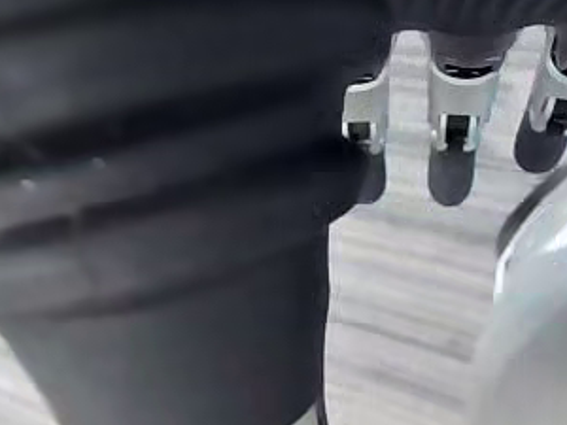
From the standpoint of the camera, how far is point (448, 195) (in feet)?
0.68

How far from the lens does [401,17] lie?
3.08 inches

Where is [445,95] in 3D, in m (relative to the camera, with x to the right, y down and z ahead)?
(0.044, -0.031, 0.158)

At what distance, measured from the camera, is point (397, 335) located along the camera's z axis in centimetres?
63.8

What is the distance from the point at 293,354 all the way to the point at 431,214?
0.60 metres

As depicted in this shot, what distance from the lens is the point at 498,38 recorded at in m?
0.12

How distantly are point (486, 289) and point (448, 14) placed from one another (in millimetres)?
562

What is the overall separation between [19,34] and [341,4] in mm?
27

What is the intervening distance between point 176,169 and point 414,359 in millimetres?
614

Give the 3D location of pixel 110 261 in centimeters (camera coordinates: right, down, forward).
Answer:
(-1.5, 0.4, 5.3)

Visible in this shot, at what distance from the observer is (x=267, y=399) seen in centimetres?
6.2

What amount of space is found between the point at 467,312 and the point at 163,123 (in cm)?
59.9

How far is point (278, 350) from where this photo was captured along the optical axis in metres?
0.06

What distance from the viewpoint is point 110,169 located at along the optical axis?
52 mm

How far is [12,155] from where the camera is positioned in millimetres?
52

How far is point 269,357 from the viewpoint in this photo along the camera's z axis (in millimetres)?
61

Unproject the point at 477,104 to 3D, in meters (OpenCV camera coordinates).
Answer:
(0.054, -0.030, 0.161)

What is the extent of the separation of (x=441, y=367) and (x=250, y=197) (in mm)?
601
